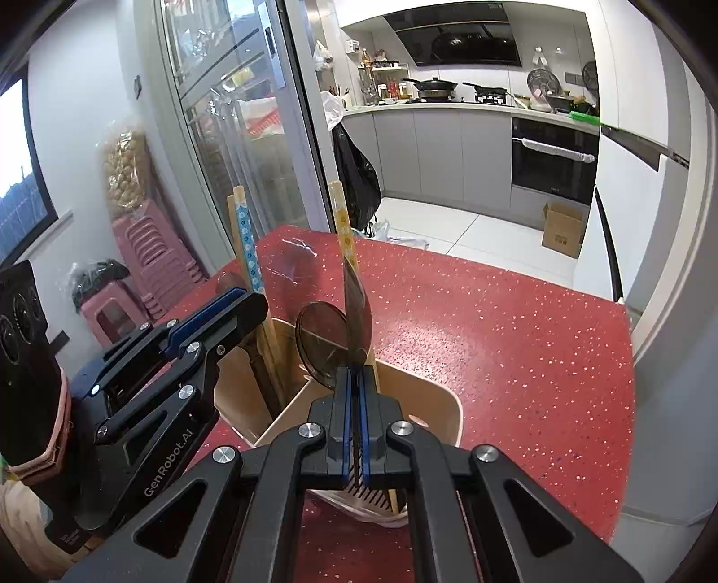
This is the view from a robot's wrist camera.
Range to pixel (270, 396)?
7.1 in

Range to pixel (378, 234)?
32.7 in

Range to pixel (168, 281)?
49.4 in

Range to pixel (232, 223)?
7.2 in

